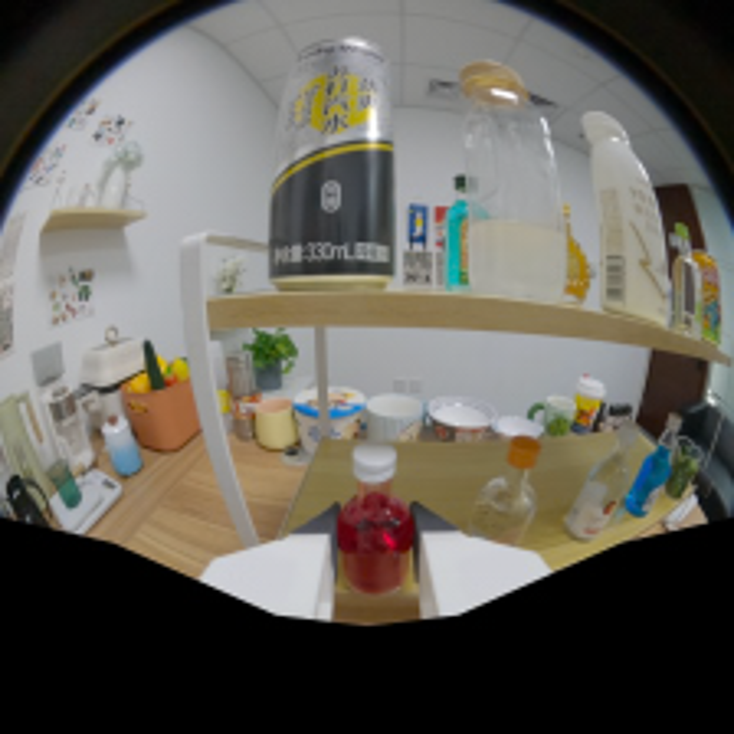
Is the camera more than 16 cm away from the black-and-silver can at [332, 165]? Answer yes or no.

No.

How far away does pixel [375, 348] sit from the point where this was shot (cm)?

Approximately 197.5 cm.

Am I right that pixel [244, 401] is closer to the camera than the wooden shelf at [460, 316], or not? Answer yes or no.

No.

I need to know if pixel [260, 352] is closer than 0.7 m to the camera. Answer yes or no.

No.

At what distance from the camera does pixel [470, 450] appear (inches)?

Approximately 11.6 in.

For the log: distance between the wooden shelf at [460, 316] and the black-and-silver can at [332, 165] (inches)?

Approximately 2.8 in.

